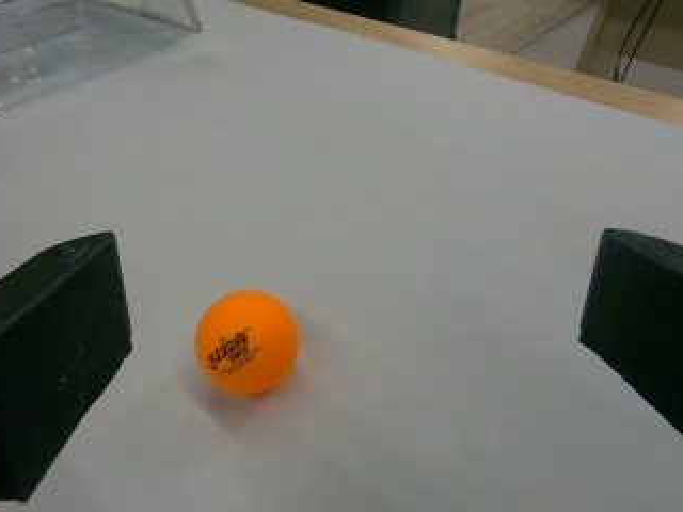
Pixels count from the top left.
Give me the range from the camera to pixel 306,478. Report lengths in inches.
Approximately 6.4 in.
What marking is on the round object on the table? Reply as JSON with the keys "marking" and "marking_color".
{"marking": "printed logo and lettering", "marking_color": "black"}
What distance separates pixel 445,222 from the camera, in inches?
Roughly 10.4 in.
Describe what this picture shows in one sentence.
Two dark gripper fingers reach in from the left and right over a pale table with an orange ball on it, and part of a clear plastic object shows at the top left.
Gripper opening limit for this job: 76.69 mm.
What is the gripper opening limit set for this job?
The gripper opening limit is 76.69 mm.
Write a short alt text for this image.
An orange ball rests on a pale tabletop between two dark gripper fingers.
What's the spatial distance between pixel 549,410 and the ball seen at 248,344, in inches?
It's about 4.8 in.
